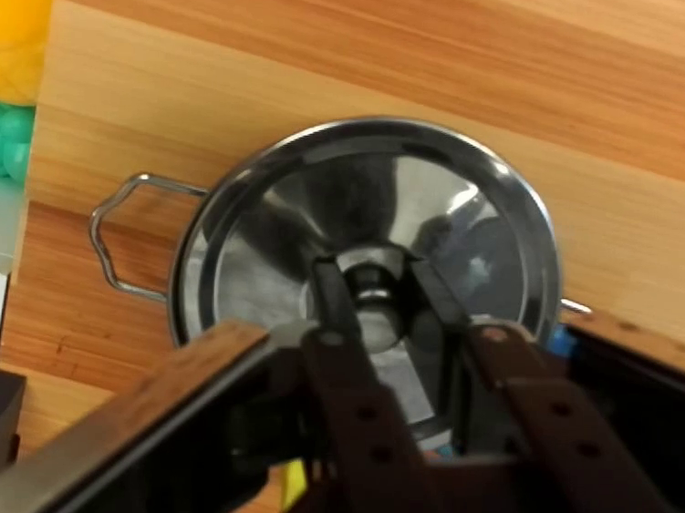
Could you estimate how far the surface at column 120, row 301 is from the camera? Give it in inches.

8.4 in.

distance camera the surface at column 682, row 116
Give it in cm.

19.7 cm.

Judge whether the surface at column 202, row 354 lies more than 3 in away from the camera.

Yes.

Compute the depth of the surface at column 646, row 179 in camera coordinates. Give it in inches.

8.0 in.

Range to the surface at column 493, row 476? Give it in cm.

9.6 cm.

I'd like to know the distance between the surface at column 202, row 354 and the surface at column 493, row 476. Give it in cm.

5.3 cm.

